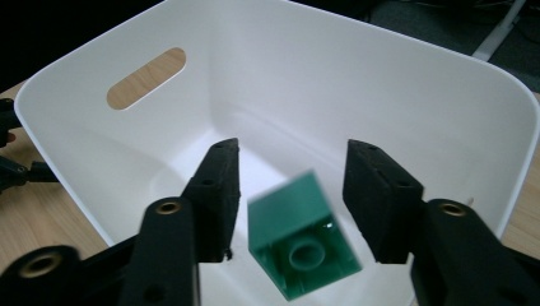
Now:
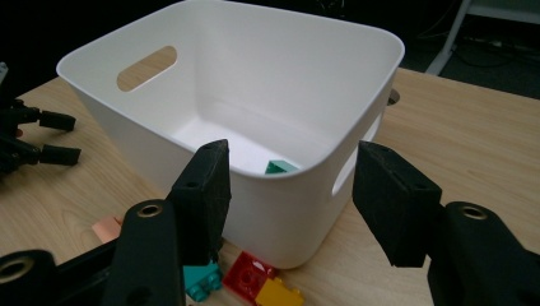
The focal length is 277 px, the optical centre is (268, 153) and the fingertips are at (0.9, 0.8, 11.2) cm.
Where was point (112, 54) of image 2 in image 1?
[98, 65]
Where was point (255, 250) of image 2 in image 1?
out of view
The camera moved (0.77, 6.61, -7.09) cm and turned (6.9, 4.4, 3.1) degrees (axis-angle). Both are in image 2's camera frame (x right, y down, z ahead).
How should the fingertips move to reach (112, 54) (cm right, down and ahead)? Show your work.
In image 1: (98, 65)
Lens distortion: small
With the camera's turn undone = (98, 65) rotated by (-6.9, -4.4, -3.1) degrees = (69, 107)
Parallax in y = 107 - 54 = 53 px
Pixels from centre = 107 - 153 = -46 px
Depth = (focal length * move down - pixels from centre * move ahead) / parallax = (277 * 6.61 - (-46) * (-7.09)) / 53 = (1830.97 - 326.14) / 53 = 1504.83 / 53 = 28.4 cm
Right of the camera ~ -16.2 cm
Down from the camera ~ -10.3 cm
From the fingertips = (right, down, depth) - fingertips = (-16.2, -10.3, 28.4) - (0.9, 0.8, 11.2) = (-17.1, -11.1, 17.2) cm
Between the fingers? no
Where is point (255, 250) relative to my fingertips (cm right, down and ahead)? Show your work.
In image 1: out of view, so can't triangulate
Depth ~ 21.8 cm
Right of the camera = (x - centre x) * depth / focal length = (255 - 268) * 21.8 / 277 = -1.0 cm
Down from the camera = (y - centre y) * depth / focal length = (250 - 153) * 21.8 / 277 = 7.6 cm
From the fingertips = (right, down, depth) - fingertips = (-1.0, 7.6, 21.8) - (0.9, 0.8, 11.2) = (-1.9, 6.8, 10.6) cm
Between the fingers? no
